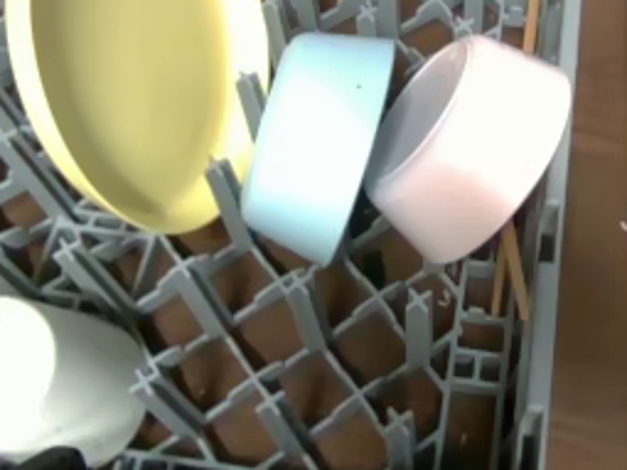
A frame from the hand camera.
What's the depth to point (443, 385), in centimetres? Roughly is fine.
About 40cm.

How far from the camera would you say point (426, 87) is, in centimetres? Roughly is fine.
About 39cm.

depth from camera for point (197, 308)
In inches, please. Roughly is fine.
About 17in.

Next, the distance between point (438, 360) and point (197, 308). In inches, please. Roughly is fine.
About 5in.

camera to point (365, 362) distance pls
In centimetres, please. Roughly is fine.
About 42cm.

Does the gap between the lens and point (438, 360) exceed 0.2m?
Yes.

